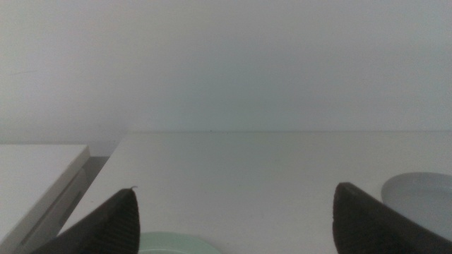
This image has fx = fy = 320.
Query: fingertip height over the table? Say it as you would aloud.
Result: twenty centimetres
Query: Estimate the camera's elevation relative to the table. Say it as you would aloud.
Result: twenty-eight centimetres
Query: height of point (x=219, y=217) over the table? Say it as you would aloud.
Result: zero centimetres
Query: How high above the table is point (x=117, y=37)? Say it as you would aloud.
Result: nineteen centimetres
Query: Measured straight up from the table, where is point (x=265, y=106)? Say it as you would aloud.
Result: five centimetres
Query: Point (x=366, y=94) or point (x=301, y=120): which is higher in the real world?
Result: point (x=366, y=94)
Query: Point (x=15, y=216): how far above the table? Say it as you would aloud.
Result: zero centimetres
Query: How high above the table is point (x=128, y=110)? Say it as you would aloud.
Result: five centimetres
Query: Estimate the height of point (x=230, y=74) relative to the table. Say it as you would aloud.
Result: twelve centimetres
